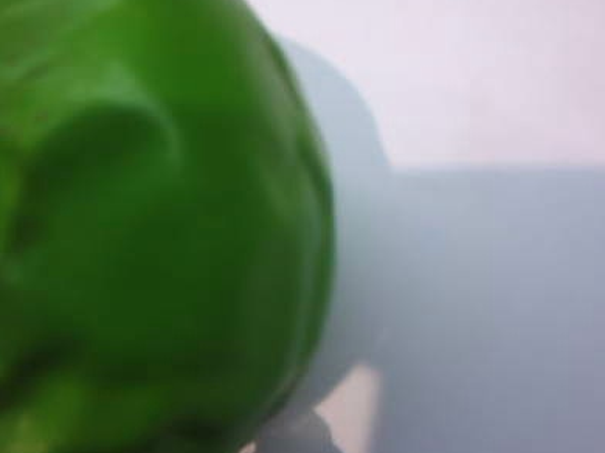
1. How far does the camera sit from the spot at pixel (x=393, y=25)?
About 137 mm.
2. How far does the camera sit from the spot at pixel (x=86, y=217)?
About 65 mm.
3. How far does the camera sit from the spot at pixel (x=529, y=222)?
About 130 mm.
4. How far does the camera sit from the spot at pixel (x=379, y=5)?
About 138 mm.
